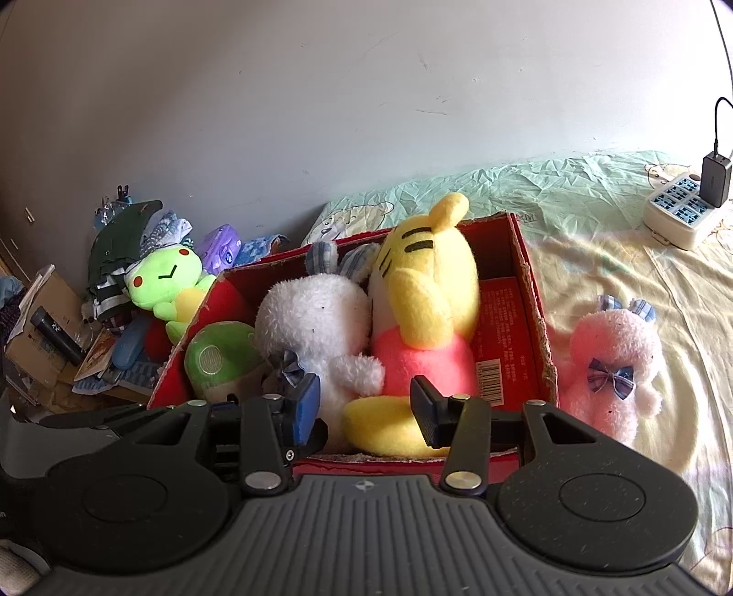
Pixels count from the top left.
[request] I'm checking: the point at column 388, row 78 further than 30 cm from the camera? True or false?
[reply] True
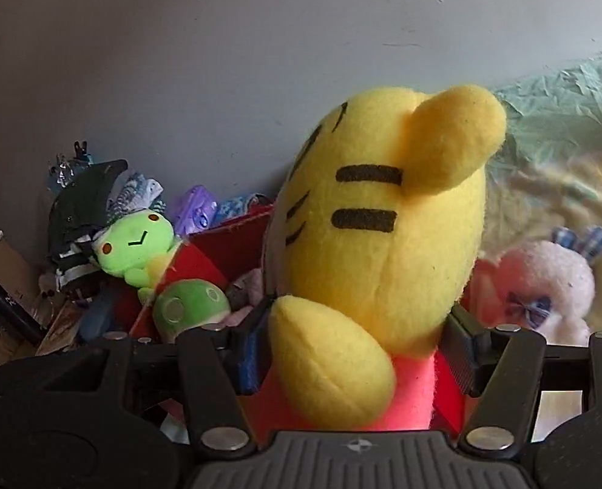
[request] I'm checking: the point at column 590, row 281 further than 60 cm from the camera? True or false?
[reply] False
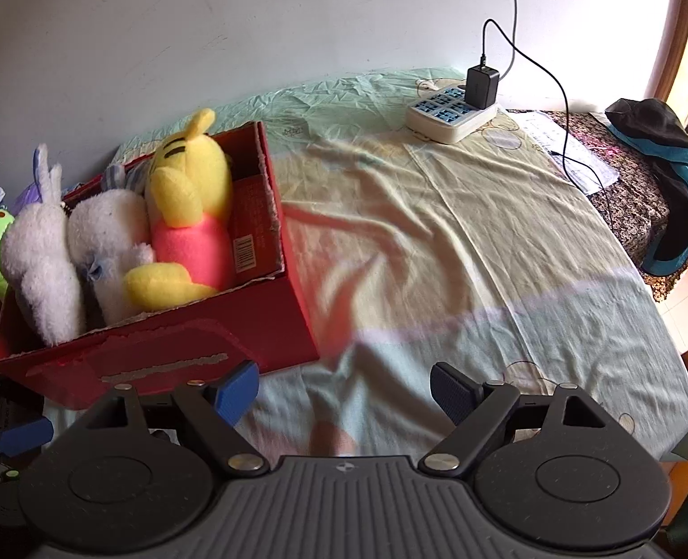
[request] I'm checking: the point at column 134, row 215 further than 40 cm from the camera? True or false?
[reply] False
